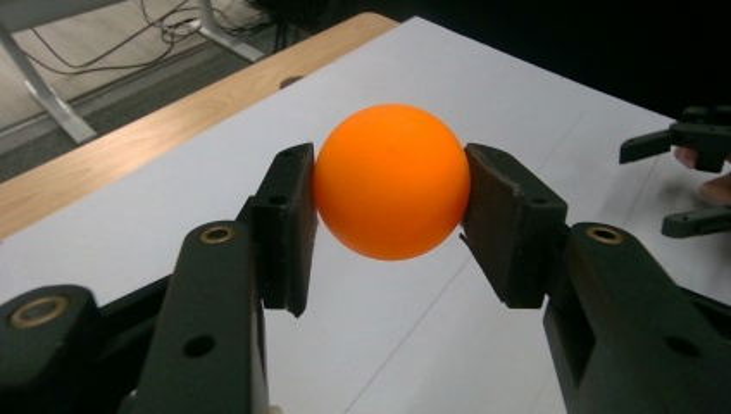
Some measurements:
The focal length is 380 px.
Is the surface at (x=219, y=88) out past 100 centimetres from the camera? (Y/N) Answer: N.
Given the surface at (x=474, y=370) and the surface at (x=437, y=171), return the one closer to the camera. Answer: surface at (x=437, y=171)
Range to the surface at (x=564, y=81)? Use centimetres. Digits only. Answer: 51
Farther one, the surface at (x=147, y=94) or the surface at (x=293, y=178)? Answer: surface at (x=147, y=94)
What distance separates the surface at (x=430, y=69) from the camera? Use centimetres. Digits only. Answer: 51
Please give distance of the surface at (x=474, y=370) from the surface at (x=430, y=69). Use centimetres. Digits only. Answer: 39
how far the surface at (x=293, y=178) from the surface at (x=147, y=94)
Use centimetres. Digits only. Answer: 182
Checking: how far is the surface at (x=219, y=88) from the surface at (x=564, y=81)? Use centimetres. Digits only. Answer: 47
